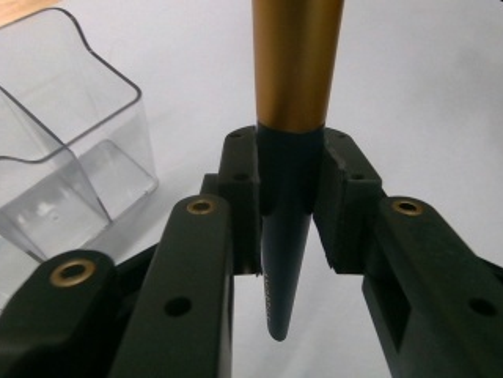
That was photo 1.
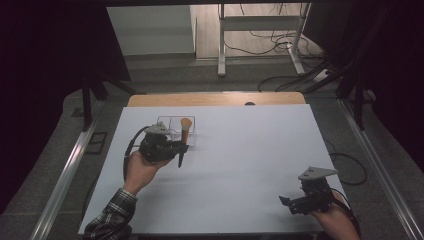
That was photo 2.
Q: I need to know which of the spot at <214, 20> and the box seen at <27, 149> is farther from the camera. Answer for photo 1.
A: the spot at <214, 20>
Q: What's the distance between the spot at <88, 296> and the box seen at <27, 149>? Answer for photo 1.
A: approximately 0.189 m
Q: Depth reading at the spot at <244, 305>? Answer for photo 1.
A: approximately 0.208 m
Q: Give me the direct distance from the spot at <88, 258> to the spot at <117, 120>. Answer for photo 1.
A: approximately 0.110 m
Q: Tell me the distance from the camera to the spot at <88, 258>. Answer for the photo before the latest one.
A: approximately 0.066 m
